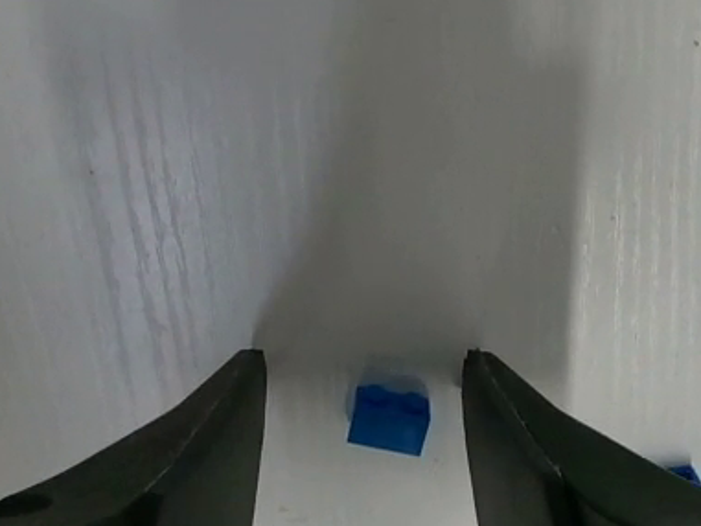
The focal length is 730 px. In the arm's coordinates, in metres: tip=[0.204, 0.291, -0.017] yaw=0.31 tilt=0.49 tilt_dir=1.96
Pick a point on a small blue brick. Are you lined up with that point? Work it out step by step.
Small blue brick: pixel (389, 418)
Spot straight below the gripper: (362, 361)
Gap right in the picture ≈ 0.006 m
Gap up in the picture ≈ -0.010 m
Picture right, in the arm's axes = (cos(yaw), sin(yaw)) = (cos(0.31), sin(0.31)) = (0.952, 0.305)
Picture up, in the arm's axes = (-sin(yaw), cos(yaw)) = (-0.305, 0.952)
Move = gap right × picture right + gap up × picture up = 0.006 × (0.952, 0.305) + (-0.010) × (-0.305, 0.952) = (0.009, -0.008) m
Target = tip + move = (0.204, 0.291) + (0.009, -0.008) = (0.213, 0.283) m
Distance to move = √(0.009² + (-0.008)²) = 0.012 m
Lined up (within 0.02 m)? 0.012 < 0.02, so yes
